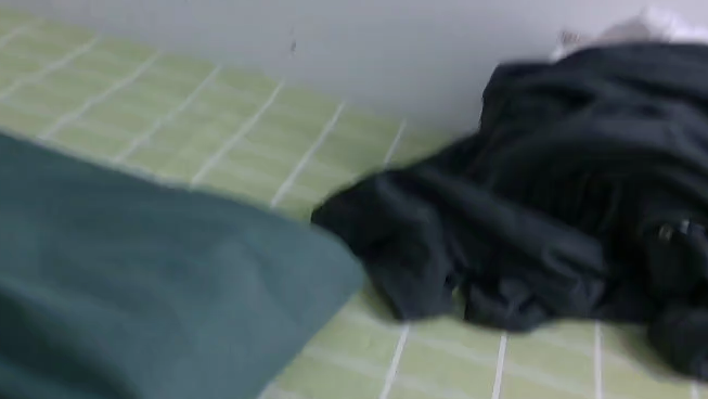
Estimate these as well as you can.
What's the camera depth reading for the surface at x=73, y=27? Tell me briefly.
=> Looks like 71 centimeters.
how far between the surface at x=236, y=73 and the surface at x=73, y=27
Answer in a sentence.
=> It comes to 13 centimeters.
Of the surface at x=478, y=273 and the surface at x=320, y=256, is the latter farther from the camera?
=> Nope.
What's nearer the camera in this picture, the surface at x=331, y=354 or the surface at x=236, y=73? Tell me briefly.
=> Going with the surface at x=331, y=354.
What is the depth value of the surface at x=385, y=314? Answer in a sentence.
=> It's about 48 centimeters away.
